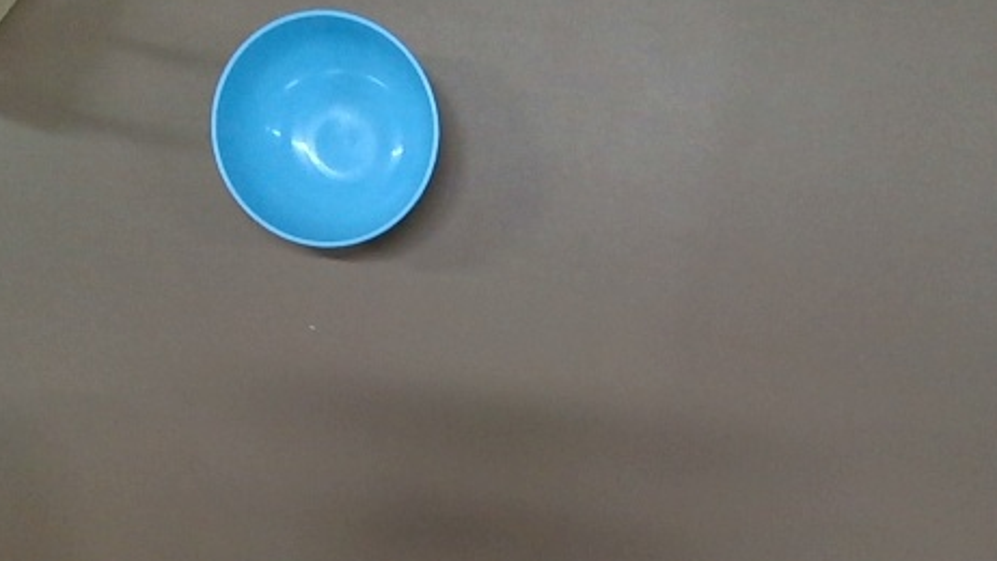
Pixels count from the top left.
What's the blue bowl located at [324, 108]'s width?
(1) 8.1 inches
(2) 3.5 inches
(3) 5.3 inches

(3)

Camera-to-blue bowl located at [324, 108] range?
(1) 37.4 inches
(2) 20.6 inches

(2)

